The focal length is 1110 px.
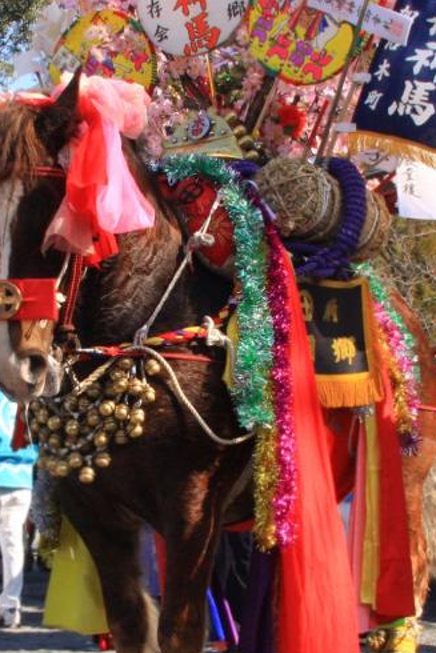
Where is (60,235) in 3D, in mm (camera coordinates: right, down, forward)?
(-471, -273, 3334)

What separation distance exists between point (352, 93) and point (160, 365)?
1.51 metres

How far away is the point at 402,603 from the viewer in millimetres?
4406

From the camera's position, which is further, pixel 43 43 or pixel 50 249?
pixel 43 43

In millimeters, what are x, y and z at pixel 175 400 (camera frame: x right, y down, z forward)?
(-141, 245, 3670)

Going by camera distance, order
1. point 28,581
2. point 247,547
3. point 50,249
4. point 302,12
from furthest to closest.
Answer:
point 28,581 > point 247,547 > point 302,12 > point 50,249

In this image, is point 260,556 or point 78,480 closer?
point 78,480

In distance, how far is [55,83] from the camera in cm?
419

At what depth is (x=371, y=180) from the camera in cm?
500

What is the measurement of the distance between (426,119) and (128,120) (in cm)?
129

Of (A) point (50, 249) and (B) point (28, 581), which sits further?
(B) point (28, 581)

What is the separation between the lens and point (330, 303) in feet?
14.2

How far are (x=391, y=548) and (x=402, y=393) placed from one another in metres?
0.65

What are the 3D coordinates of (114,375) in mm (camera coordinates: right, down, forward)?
(-338, 159, 3606)

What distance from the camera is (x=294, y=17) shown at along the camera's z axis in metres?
4.17

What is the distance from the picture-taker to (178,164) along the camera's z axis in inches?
158

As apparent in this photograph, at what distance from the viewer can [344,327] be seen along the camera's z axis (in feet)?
14.2

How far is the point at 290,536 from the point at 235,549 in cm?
159

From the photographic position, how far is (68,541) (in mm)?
4289

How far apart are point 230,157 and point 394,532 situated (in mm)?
1628

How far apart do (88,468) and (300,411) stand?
780 millimetres

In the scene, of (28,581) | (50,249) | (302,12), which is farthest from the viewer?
(28,581)

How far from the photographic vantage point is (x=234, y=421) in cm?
381
